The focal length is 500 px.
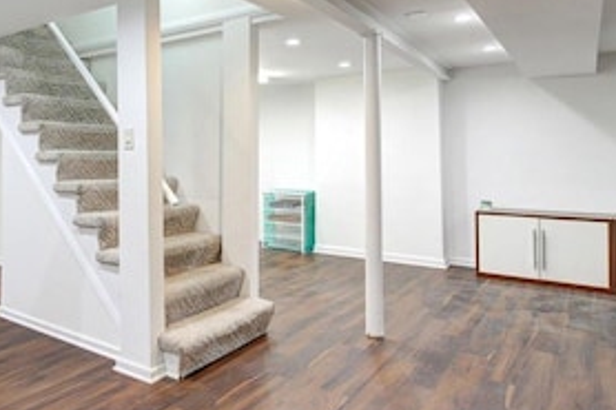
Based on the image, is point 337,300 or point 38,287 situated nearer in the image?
point 38,287

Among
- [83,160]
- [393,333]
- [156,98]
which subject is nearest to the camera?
[156,98]

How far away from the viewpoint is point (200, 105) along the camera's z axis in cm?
394

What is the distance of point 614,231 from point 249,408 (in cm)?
425

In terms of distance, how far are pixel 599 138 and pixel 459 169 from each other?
128cm

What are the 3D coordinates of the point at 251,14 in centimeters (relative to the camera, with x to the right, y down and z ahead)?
(-45, -142, 356)

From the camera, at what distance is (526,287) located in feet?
19.0

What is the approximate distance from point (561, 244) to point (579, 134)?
1.18 metres

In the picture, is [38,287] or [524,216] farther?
[524,216]

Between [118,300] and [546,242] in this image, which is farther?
[546,242]

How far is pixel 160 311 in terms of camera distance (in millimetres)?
2854

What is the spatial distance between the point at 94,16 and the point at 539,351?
4.46 metres

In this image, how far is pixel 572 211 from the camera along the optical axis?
6.12m

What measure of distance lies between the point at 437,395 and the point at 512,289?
2.84m

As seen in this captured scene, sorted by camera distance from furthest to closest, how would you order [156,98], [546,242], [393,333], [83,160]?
1. [546,242]
2. [393,333]
3. [83,160]
4. [156,98]

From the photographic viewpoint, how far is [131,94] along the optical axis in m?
2.68

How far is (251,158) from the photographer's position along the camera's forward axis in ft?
11.9

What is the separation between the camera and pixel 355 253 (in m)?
6.65

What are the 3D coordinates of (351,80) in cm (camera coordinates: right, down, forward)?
(42, -158, 642)

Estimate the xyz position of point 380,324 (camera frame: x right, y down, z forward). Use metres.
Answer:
(0.39, 0.78, 3.90)

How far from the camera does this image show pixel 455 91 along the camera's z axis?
639cm

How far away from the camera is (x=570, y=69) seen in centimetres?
548

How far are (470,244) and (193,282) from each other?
4084mm
